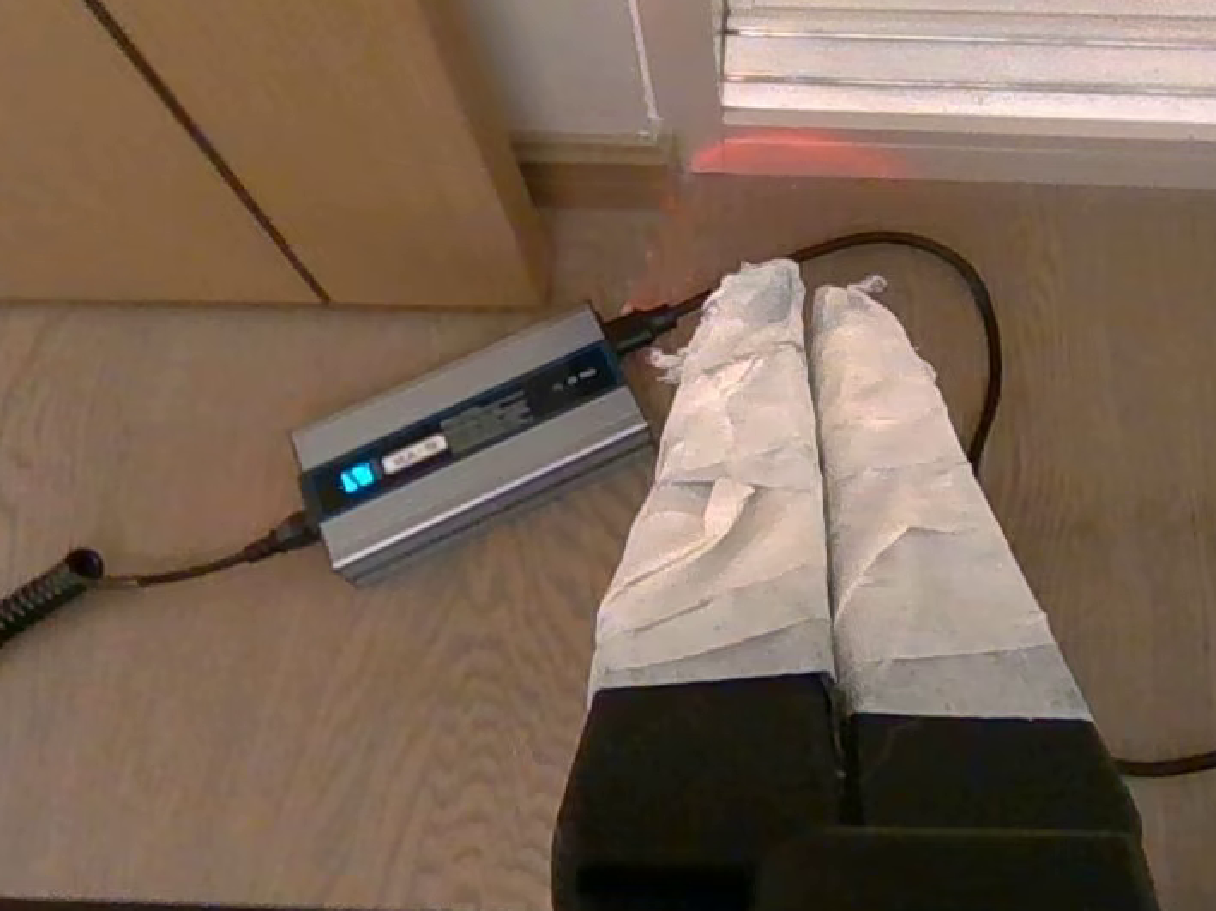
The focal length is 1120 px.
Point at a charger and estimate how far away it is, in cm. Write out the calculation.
Position in the image: (470, 445)
Edge pixels: (306, 515), (622, 372)
Apparent size = √((622 − 306)² + (515 − 372)²) = 347 px
True size ≈ 22.8 cm
Depth = focal length × true size / apparent size = 1120 × 22.8 / 347 = 73.6 cm
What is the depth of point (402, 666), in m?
0.746
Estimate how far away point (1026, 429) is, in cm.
77.8
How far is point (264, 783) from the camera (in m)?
0.722
